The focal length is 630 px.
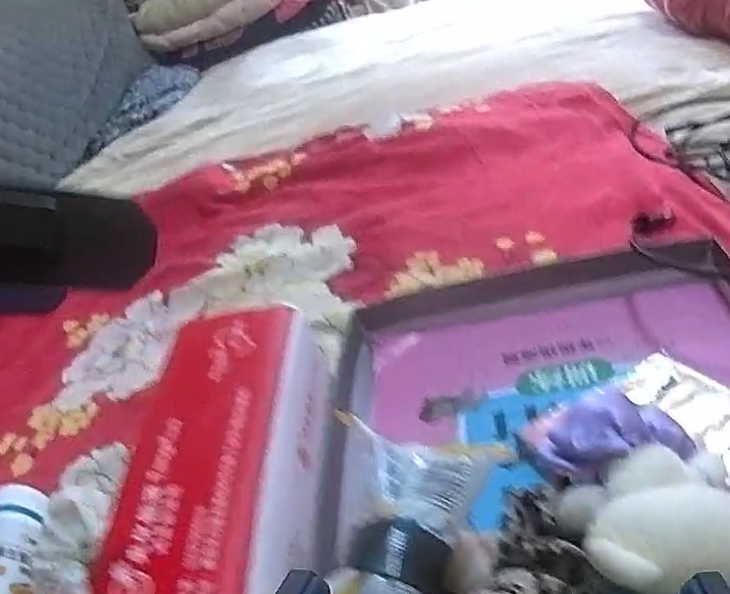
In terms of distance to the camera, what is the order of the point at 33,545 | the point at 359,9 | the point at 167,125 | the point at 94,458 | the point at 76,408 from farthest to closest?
the point at 359,9 > the point at 167,125 > the point at 76,408 > the point at 94,458 > the point at 33,545

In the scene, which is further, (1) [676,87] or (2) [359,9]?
(2) [359,9]

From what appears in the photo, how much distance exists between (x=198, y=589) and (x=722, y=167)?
0.498 m

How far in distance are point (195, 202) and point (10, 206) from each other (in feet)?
2.114

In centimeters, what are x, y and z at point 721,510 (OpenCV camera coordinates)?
(11.0, 6.5, 16.5)

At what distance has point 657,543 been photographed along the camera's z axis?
0.528 ft

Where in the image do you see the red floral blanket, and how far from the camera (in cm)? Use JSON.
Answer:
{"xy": [422, 178], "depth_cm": 60.1}

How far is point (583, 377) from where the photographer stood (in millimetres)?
313

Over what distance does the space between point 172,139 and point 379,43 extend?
50.3cm

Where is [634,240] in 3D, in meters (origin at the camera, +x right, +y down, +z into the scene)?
(0.183, -0.044, 0.408)

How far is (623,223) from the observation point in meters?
0.436

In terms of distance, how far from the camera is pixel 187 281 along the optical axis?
22.92 inches

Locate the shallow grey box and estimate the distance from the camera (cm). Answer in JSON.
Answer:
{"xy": [676, 330], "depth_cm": 31.8}

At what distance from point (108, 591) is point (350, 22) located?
177.0cm

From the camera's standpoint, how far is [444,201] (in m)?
0.545

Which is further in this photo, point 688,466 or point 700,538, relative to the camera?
point 688,466

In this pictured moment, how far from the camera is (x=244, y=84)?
4.574ft

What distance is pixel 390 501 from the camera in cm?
19.4

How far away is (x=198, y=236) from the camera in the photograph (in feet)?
2.150
